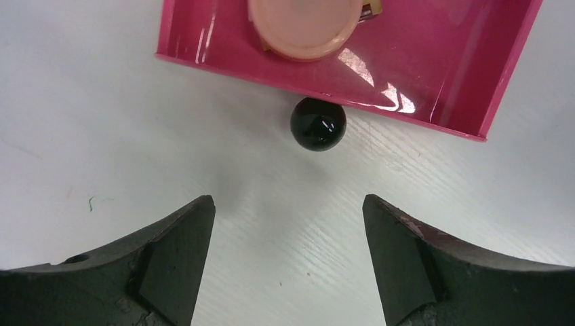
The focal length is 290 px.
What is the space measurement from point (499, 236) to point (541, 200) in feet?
0.120

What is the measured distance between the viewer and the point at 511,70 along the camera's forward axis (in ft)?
0.462

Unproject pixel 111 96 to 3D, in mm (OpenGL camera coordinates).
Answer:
(-110, 41, -177)

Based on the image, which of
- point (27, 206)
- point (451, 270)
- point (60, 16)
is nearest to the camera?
point (451, 270)

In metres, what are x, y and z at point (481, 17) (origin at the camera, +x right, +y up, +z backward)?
(0.106, 0.081, -0.162)

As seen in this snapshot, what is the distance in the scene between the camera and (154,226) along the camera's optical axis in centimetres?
10.0

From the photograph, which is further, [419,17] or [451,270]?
[419,17]

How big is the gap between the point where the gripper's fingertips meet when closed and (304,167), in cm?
4.4

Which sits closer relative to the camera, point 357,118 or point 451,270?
point 451,270

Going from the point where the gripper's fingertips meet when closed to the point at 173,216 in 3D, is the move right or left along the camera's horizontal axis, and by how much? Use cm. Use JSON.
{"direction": "left", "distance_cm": 4.3}

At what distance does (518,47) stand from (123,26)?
0.210m

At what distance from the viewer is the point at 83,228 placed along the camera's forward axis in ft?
0.630

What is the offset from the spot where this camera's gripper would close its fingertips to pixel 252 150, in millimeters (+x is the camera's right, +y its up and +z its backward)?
(-23, 27, -36)

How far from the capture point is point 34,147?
0.595 feet

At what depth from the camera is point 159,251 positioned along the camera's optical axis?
0.278 ft

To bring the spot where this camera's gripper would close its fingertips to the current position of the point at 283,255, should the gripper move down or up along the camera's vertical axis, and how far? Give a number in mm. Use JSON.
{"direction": "down", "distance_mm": 44}

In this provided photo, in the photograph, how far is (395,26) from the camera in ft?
0.555

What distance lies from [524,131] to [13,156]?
32.6 centimetres

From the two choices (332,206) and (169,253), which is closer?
(169,253)

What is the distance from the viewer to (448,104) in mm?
174

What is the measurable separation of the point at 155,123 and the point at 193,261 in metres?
0.102

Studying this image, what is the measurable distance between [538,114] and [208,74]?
21.1cm

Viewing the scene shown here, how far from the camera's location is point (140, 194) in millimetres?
189

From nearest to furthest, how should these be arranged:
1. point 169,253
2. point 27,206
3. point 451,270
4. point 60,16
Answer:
point 451,270, point 169,253, point 60,16, point 27,206

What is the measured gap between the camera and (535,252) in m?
0.205

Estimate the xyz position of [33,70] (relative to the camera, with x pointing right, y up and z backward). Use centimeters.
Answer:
(-15.4, 5.6, -17.3)

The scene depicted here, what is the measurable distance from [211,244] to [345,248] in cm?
9.1
